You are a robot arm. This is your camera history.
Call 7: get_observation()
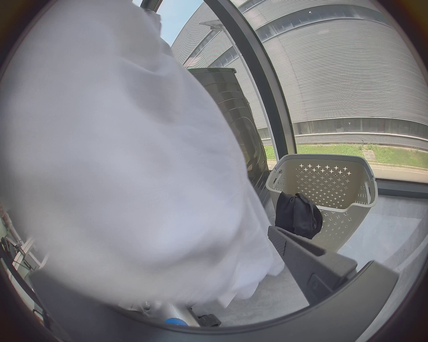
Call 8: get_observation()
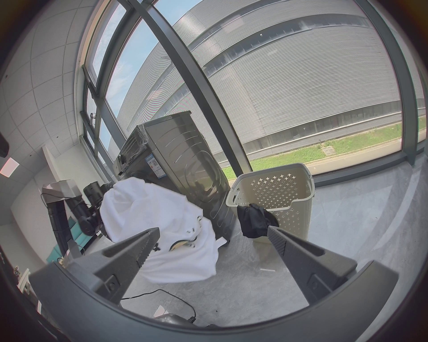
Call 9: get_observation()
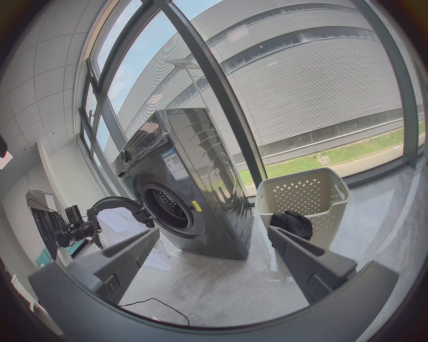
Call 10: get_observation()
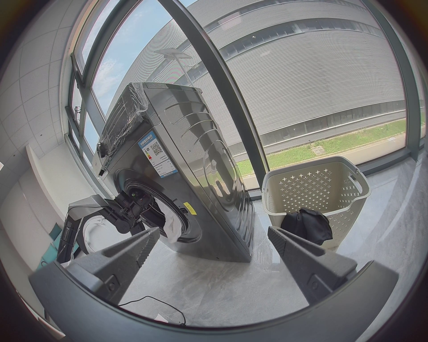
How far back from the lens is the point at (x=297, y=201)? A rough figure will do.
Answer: 56 centimeters
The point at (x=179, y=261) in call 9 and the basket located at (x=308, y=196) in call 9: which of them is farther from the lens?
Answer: the point at (x=179, y=261) in call 9
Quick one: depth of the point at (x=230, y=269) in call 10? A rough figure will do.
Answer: 54 centimeters
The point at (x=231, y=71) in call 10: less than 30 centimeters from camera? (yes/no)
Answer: no
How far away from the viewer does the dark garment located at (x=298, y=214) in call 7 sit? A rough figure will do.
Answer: 28 centimeters
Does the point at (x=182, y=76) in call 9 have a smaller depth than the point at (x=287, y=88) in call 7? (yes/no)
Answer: no
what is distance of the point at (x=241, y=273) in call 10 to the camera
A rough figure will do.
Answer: 50 centimeters
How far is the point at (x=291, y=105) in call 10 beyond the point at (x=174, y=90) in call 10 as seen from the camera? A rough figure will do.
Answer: 25 centimeters
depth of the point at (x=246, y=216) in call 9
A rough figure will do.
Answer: 72 centimeters
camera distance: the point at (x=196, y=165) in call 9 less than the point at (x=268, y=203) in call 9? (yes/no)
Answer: yes
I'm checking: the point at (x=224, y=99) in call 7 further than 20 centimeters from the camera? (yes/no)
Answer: yes
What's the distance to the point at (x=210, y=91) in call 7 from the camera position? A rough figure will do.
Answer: 39 centimeters
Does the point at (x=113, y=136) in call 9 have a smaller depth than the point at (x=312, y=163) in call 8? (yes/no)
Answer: no
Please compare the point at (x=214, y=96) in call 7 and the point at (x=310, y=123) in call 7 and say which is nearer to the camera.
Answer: the point at (x=214, y=96) in call 7
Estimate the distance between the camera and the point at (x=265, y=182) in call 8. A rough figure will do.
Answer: 65 centimeters
